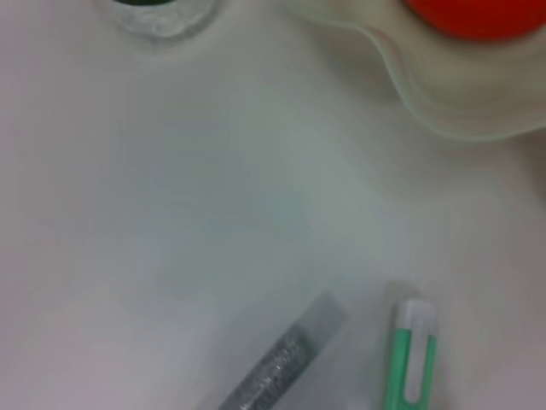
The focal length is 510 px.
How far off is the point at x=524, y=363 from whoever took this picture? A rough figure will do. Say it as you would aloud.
Two hundred millimetres.

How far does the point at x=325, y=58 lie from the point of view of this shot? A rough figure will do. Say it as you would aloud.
Two hundred twenty-nine millimetres.

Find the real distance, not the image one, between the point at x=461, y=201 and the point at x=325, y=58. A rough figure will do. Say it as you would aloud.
Eighty-five millimetres.

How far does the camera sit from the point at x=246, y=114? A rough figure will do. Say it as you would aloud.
Two hundred twenty-one millimetres.

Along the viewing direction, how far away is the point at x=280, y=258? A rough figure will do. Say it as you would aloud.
Two hundred seven millimetres.

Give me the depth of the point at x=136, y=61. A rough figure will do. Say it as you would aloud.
Two hundred twenty-six millimetres.

